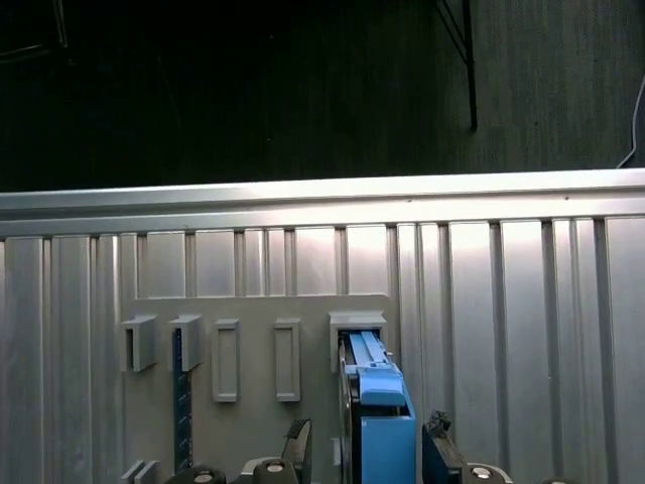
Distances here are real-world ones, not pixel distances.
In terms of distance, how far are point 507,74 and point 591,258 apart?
3.282ft

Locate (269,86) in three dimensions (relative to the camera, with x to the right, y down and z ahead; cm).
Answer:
(-15.2, -45.8, 113.8)

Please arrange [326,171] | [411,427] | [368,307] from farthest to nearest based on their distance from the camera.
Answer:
[326,171] → [368,307] → [411,427]

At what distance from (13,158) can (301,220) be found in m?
1.260

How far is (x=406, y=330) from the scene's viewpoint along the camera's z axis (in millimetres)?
306

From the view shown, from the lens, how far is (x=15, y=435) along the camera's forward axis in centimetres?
31.2

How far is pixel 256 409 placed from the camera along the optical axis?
0.300m

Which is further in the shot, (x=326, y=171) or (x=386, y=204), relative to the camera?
(x=326, y=171)

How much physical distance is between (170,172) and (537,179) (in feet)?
3.441

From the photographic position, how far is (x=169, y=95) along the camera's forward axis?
1151 millimetres

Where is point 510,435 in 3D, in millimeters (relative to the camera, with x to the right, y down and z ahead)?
(144, 145, 304)

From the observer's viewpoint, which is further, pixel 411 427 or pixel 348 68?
pixel 348 68

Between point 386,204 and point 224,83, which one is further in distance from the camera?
point 224,83

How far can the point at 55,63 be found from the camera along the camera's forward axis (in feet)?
3.826

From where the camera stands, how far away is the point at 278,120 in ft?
3.722

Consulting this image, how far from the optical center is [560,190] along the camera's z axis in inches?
11.97

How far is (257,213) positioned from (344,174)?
84.2 cm

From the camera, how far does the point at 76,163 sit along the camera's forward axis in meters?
1.157

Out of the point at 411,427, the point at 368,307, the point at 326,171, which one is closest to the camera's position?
the point at 411,427

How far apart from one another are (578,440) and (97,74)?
4.529ft

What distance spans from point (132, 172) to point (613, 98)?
1380 mm

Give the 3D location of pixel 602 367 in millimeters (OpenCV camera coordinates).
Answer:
(214, 93, 302)

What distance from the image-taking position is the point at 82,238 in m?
0.311
